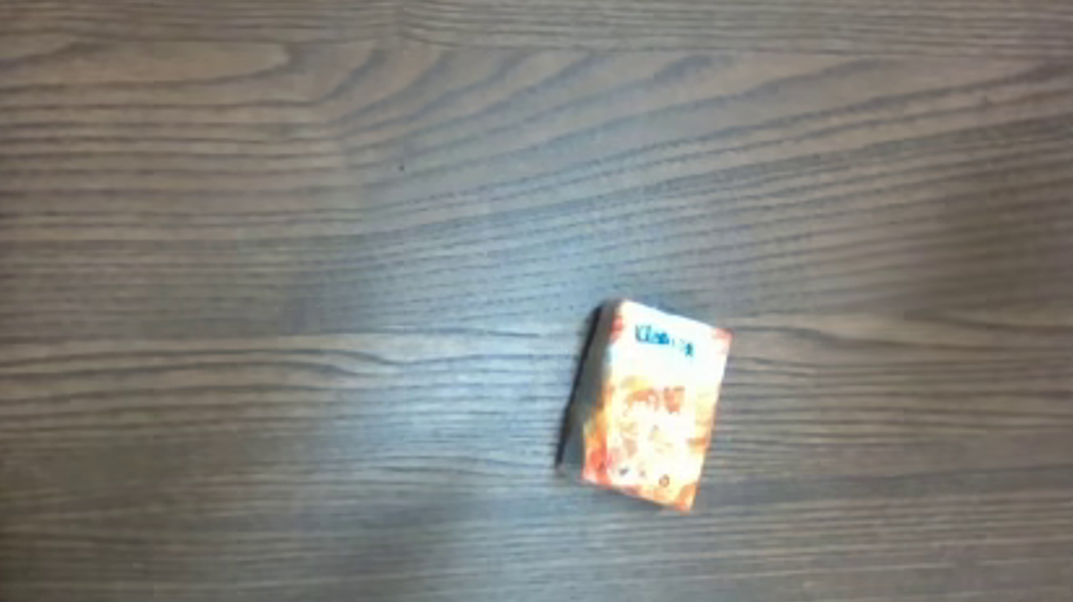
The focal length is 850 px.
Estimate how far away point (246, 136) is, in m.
0.35
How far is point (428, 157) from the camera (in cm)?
35.7
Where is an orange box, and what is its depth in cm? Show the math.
Pixel: (652, 373)
Edge pixels: (622, 490), (671, 317)
Size in pixels = sqrt((671 - 622)**2 + (490 - 317)**2) = 180 px
Real size ~ 7.2 cm
Distance from the camera = focal length * real size / size in pixels = 850 * 7.2 / 180 = 34.0 cm
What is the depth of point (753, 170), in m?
0.38
